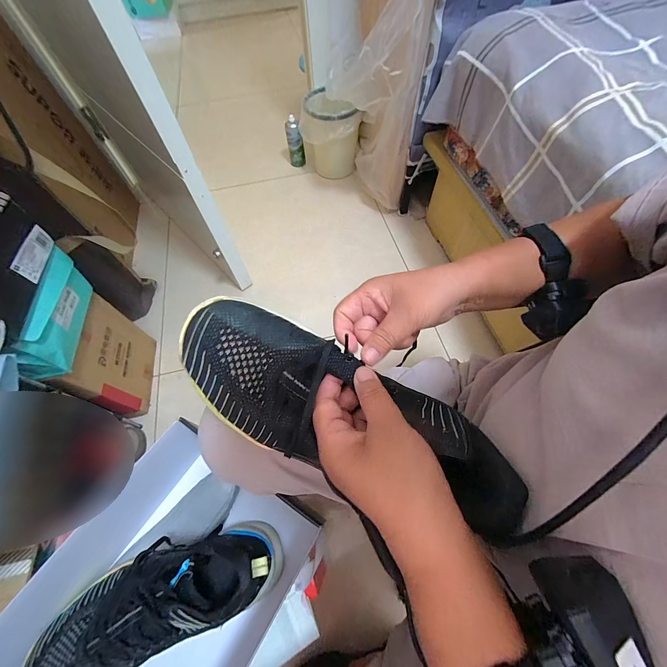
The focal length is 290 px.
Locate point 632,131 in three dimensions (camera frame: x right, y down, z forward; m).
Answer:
(0.418, -0.281, 0.406)

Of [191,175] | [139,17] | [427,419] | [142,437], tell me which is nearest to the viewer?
[427,419]

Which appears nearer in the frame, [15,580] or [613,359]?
[613,359]

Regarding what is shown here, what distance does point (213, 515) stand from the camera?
43.9 cm

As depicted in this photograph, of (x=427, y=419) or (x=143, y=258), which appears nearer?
(x=427, y=419)

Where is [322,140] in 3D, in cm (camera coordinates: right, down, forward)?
(-3.8, -68.2, 102.8)

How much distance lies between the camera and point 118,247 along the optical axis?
681mm

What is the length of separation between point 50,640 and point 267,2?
2.956 m

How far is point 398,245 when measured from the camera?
3.231ft

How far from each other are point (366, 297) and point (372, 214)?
0.895 metres

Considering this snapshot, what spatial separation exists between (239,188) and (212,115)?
751 mm

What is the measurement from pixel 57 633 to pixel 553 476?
1.778 ft

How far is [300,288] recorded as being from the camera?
0.915 metres

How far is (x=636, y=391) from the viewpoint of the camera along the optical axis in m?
0.150

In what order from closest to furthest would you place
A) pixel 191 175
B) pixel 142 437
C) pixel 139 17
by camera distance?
pixel 191 175, pixel 142 437, pixel 139 17

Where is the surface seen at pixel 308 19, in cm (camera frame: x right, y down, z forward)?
(-8.1, -103.0, 95.6)

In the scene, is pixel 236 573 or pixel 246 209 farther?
pixel 246 209

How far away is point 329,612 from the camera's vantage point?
1.861ft

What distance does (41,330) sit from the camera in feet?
1.562

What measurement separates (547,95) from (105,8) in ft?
2.212

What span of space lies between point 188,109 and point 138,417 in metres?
1.607

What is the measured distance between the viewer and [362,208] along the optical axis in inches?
42.12

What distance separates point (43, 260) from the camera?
50.4 centimetres
